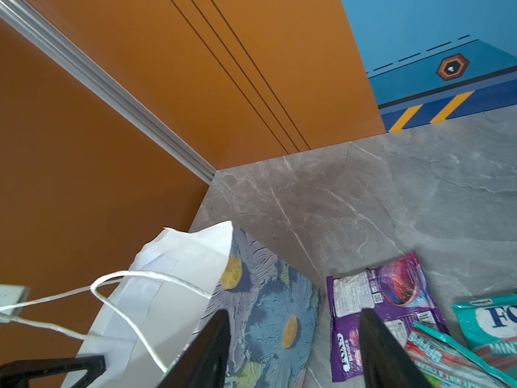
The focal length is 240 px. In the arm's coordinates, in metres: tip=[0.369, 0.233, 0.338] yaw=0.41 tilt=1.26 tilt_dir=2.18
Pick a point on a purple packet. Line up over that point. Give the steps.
Purple packet: pixel (386, 301)
Where the gripper would land: (427, 385)
Gap right in the picture ≈ -0.020 m
Gap up in the picture ≈ 0.089 m
Picture right, in the arm's axes = (cos(yaw), sin(yaw)) = (cos(0.41), sin(0.41)) = (0.917, 0.399)
Picture up, in the arm's axes = (-sin(yaw), cos(yaw)) = (-0.399, 0.917)
Move = gap right · picture right + gap up · picture up = -0.020 · (0.917, 0.399) + 0.089 · (-0.399, 0.917) = (-0.054, 0.074) m
Goal = tip + move = (0.369, 0.233) + (-0.054, 0.074) = (0.315, 0.307) m
Length of the move = √((-0.054)² + 0.074²) = 0.092 m
Lined up already (within 0.02 m)? 0.092 ≥ 0.02, so no
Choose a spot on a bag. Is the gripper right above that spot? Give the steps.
Bag: pixel (266, 310)
Where the gripper would land: (427, 385)
Gap right in the picture ≈ -0.119 m
Gap up in the picture ≈ 0.057 m
Picture right, in the arm's axes = (cos(yaw), sin(yaw)) = (cos(0.41), sin(0.41)) = (0.917, 0.399)
Picture up, in the arm's axes = (-sin(yaw), cos(yaw)) = (-0.399, 0.917)
Move = gap right · picture right + gap up · picture up = -0.119 · (0.917, 0.399) + 0.057 · (-0.399, 0.917) = (-0.132, 0.005) m
Goal = tip + move = (0.369, 0.233) + (-0.132, 0.005) = (0.237, 0.238) m
Length of the move = √((-0.132)² + 0.005²) = 0.132 m
Lined up (within 0.02 m)? 0.132 ≥ 0.02, so no
